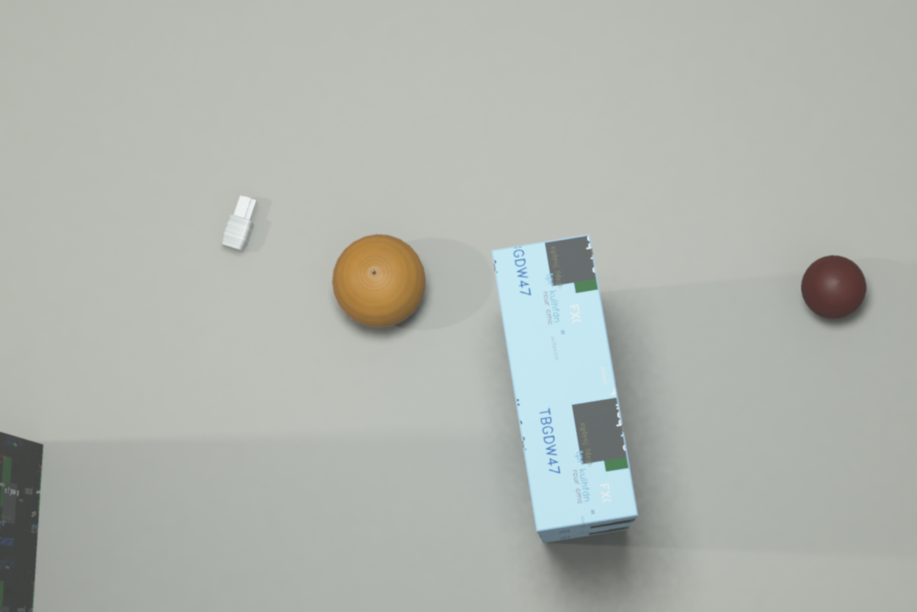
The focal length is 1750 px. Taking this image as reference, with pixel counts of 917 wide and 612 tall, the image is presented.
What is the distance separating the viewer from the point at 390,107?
4.055ft

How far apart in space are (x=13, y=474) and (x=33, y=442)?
1.73 inches

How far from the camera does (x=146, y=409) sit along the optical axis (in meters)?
1.211

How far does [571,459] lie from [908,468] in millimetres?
299

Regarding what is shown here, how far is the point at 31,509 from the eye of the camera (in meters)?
1.186

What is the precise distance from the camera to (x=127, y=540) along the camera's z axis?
3.927 feet

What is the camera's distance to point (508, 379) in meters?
1.198

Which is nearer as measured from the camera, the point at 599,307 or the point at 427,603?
the point at 599,307

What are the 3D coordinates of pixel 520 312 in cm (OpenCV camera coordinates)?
(3.6, 0.4, 100.6)

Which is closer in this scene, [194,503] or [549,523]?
[549,523]

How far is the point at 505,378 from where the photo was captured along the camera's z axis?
1.199m

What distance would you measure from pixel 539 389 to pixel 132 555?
1.165 ft

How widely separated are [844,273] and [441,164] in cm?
28.6

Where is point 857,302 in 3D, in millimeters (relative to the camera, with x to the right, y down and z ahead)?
(263, -3, 1159)

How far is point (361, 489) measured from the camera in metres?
1.192

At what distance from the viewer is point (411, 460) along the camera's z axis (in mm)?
1193
